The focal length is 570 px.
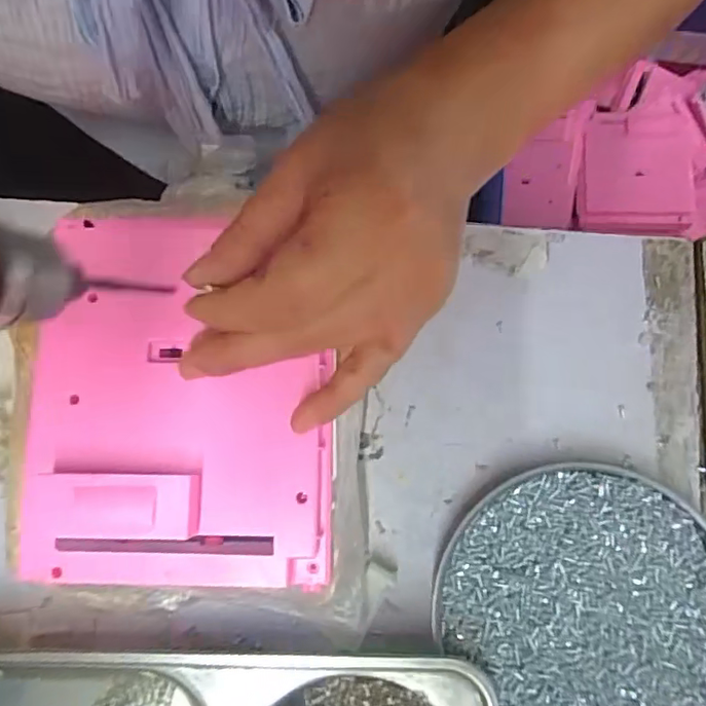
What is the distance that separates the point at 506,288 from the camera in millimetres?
309

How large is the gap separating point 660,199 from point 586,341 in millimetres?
515

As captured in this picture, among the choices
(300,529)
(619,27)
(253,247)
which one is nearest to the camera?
(253,247)

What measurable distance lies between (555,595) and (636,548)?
4.2 cm

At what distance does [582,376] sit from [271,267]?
0.636 ft

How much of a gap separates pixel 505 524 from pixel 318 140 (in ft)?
0.625

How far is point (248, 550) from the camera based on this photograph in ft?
0.743

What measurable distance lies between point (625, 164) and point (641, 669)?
0.649m

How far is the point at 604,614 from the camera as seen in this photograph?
26.2 cm

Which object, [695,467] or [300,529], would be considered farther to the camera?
[695,467]

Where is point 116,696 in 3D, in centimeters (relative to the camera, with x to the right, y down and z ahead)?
(-11.0, 16.0, 26.2)

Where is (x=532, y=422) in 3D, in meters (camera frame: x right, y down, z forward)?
(0.091, 0.036, 0.298)

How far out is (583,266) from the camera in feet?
1.021

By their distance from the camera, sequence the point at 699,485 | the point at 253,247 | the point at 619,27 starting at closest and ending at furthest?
the point at 253,247 < the point at 619,27 < the point at 699,485

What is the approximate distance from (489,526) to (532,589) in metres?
0.033

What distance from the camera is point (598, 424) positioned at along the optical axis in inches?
11.68

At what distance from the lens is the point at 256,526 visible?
0.228 meters

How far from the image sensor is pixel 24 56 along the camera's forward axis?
227mm

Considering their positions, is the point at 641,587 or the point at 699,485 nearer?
the point at 641,587

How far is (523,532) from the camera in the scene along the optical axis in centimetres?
27.1

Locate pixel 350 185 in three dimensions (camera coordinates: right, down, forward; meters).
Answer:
(-0.001, -0.050, 0.172)

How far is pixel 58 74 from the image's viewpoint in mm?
235

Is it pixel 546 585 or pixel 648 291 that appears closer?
pixel 546 585
